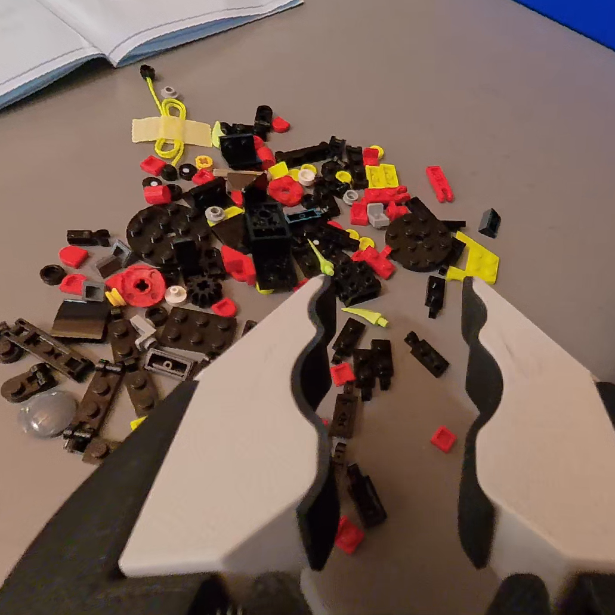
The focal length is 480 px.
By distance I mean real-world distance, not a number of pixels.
the spot at pixel 540,249 → the spot at pixel 391,586 length: 18 cm.
camera range to the spot at pixel 56,125: 25 cm.
camera-to-spot at pixel 61,49 distance: 26 cm.
